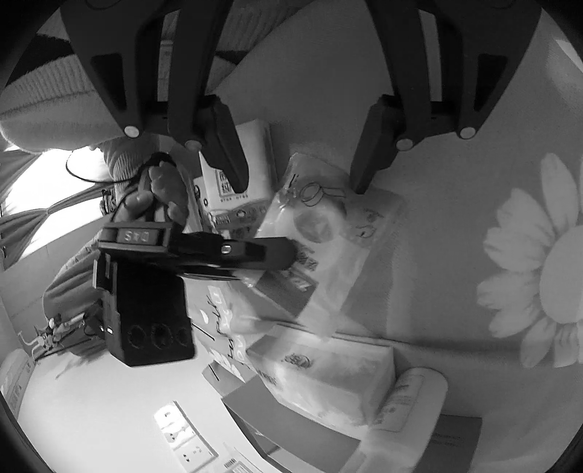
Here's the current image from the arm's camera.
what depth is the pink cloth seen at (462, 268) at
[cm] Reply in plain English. It's about 9.5 cm away.
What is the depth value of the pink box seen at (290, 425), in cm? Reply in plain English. Approximately 17.0 cm.
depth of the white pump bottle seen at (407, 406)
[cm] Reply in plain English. 10.4 cm or so.
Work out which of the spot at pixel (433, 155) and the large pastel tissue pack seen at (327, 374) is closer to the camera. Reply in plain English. Looks like the spot at pixel (433, 155).
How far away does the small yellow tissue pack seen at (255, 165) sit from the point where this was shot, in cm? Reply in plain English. It's 13.7 cm away.
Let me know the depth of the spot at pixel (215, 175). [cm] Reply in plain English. The spot at pixel (215, 175) sits about 14.4 cm away.
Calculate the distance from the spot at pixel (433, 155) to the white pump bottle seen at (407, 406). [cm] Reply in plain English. The distance is about 14.8 cm.
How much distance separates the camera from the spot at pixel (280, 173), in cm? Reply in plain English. Roughly 15.1 cm from the viewpoint.
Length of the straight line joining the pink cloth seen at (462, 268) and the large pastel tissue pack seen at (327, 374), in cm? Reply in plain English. ~10.6 cm
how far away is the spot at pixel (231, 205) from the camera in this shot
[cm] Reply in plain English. 14.6 cm, roughly.
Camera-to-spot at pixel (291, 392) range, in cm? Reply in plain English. 15.1 cm.
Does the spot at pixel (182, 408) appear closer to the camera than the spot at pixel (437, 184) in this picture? No.
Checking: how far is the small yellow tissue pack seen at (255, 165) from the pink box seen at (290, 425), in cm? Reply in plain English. Roughly 23.5 cm.
